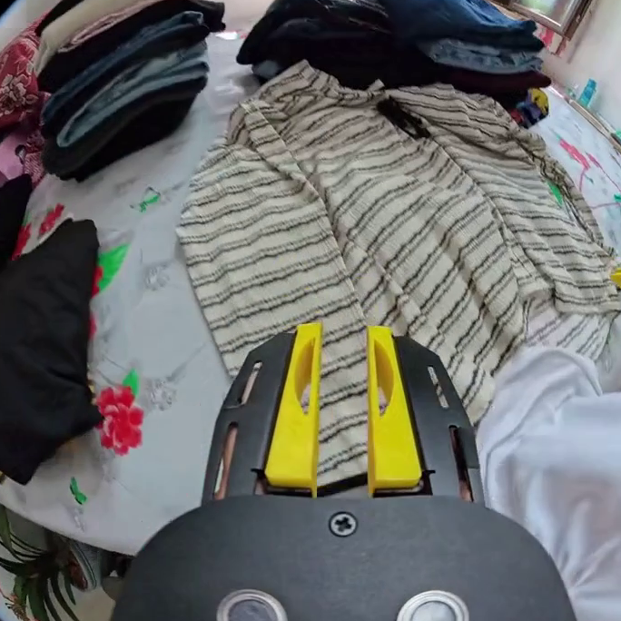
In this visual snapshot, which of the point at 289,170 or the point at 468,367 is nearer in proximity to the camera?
the point at 468,367

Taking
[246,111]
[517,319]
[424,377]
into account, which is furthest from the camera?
[246,111]

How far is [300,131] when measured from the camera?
0.379 meters

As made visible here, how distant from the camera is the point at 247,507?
48 mm

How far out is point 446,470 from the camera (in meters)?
0.055

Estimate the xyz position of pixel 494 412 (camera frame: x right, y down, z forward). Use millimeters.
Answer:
(193, 108, 210)

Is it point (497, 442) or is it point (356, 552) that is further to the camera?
point (497, 442)

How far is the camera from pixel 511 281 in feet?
0.882

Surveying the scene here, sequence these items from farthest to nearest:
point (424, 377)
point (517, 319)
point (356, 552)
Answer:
point (517, 319)
point (424, 377)
point (356, 552)

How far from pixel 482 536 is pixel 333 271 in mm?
266

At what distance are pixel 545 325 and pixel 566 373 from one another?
75 mm

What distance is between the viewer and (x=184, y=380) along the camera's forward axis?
254 mm

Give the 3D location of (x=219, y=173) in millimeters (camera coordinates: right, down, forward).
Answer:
(-148, -213, 362)

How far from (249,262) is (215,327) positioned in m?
0.083

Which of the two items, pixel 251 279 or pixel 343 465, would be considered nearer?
pixel 343 465

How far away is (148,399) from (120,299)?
0.465ft

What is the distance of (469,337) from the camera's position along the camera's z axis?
24.9 cm

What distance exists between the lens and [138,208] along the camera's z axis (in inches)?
13.88

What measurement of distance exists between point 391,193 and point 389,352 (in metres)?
0.273

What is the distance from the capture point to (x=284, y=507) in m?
0.048

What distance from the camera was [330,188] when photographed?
0.318 metres

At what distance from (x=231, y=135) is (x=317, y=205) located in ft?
0.755

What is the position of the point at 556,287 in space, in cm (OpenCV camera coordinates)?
(36.0, -4.2, 26.3)
